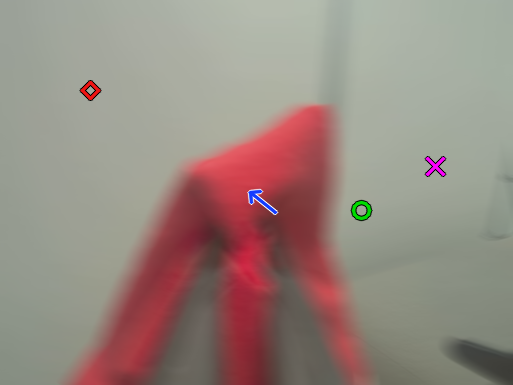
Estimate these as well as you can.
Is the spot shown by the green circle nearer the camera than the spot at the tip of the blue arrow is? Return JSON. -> {"result": false}
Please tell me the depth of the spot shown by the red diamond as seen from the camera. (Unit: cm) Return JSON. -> {"result_cm": 60.6}
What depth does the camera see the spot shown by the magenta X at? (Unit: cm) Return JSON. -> {"result_cm": 119.8}
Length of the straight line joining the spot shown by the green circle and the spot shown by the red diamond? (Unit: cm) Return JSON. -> {"result_cm": 80.8}
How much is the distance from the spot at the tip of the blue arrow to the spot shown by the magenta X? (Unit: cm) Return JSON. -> {"result_cm": 128.0}
